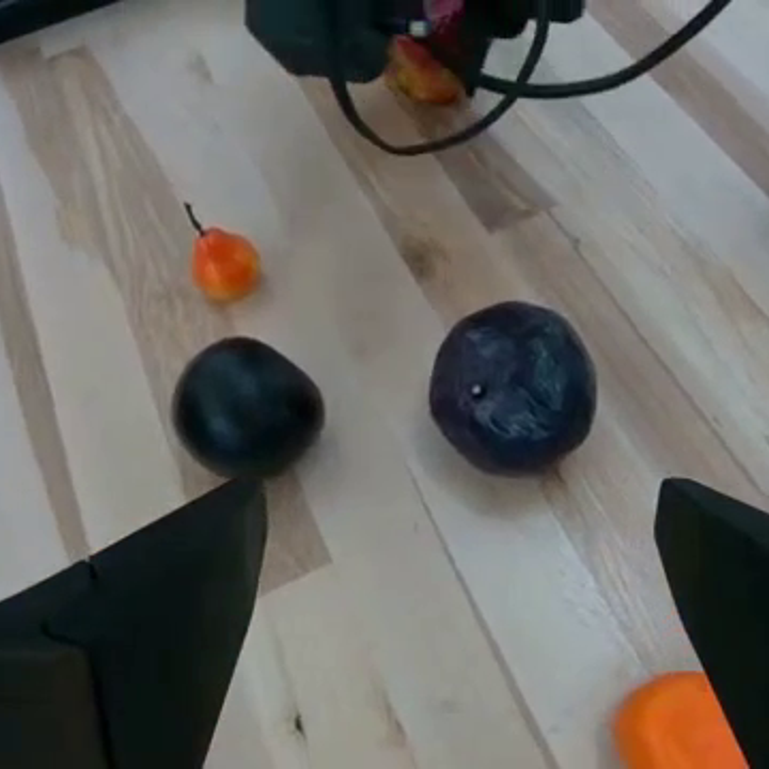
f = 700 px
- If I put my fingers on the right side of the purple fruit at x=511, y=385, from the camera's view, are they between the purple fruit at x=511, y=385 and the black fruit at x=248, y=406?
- No
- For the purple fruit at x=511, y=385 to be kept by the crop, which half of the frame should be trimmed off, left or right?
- Left
